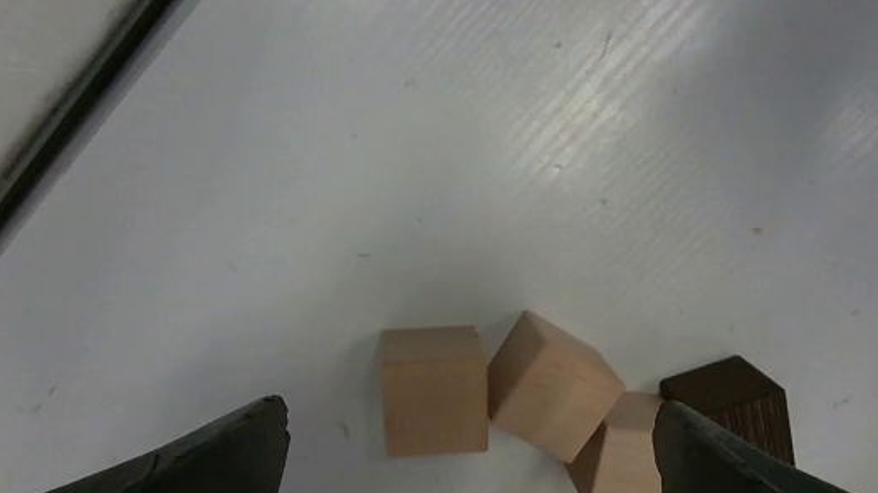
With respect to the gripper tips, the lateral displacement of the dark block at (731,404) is 8 centimeters to the right.
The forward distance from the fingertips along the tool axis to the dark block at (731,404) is 3 centimeters.
